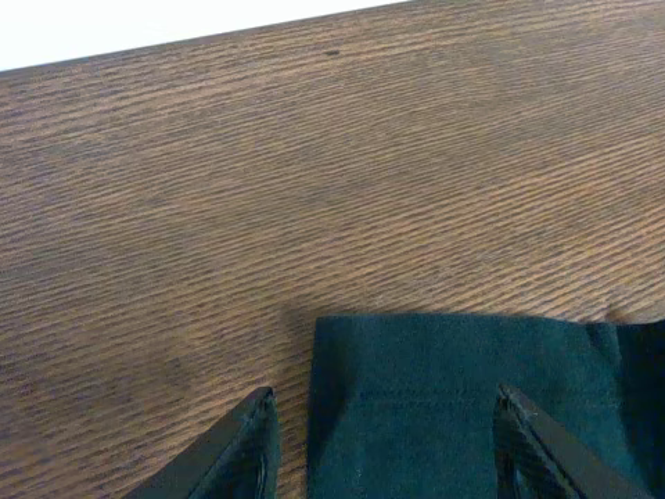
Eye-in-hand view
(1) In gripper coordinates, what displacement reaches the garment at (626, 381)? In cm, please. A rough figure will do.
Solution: Right by 8 cm, down by 3 cm and forward by 4 cm.
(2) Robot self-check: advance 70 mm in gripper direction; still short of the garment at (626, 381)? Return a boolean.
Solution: False
